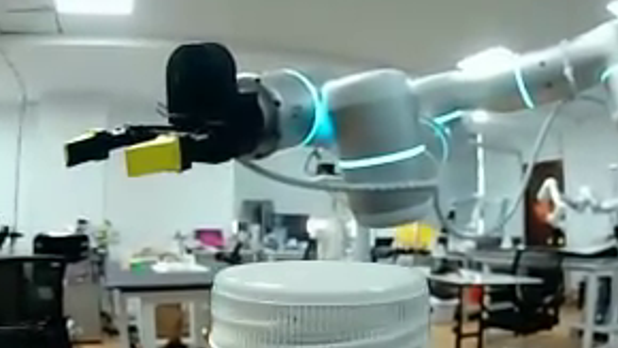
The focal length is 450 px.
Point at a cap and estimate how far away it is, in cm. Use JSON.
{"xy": [316, 340], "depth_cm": 7.9}
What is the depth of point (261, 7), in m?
2.95
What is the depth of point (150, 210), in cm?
448.6
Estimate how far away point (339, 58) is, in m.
3.99
